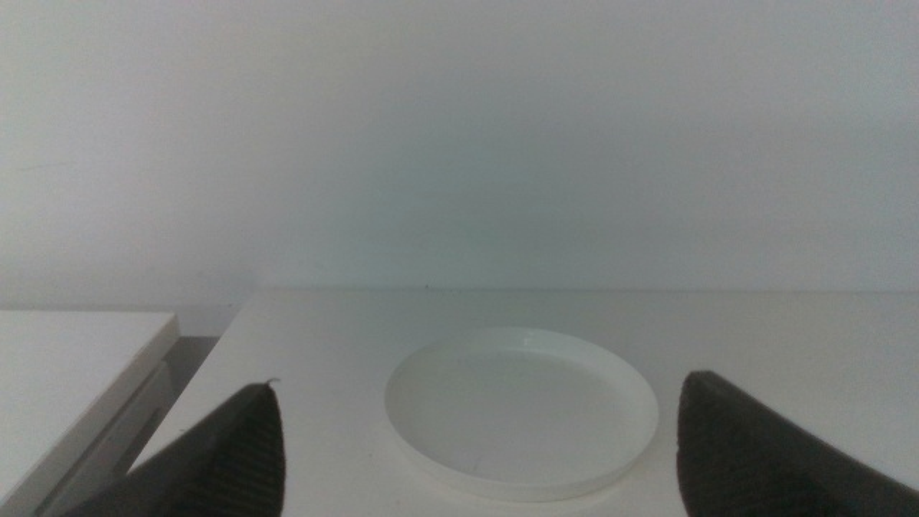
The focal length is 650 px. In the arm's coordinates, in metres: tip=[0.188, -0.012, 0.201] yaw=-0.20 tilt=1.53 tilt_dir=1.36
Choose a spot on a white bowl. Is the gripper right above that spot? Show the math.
White bowl: pixel (520, 410)
Spot straight below the gripper: below the picture
Error right in the picture ≈ 0.050 m
Error up in the picture ≈ 0.285 m
Picture right, in the arm's axes = (cos(yaw), sin(yaw)) = (cos(-0.20), sin(-0.20)) = (0.980, -0.199)
Picture up, in the arm's axes = (-sin(yaw), cos(yaw)) = (0.199, 0.980)
Move = error right × picture right + error up × picture up = 0.050 × (0.980, -0.199) + 0.285 × (0.199, 0.980) = (0.106, 0.269) m
Goal = tip + move = (0.188, -0.012) + (0.106, 0.269) = (0.294, 0.257) m
Length of the move = √(0.106² + 0.269²) = 0.289 m
Lined up (within 0.02 m)? 0.289 ≥ 0.02, so no
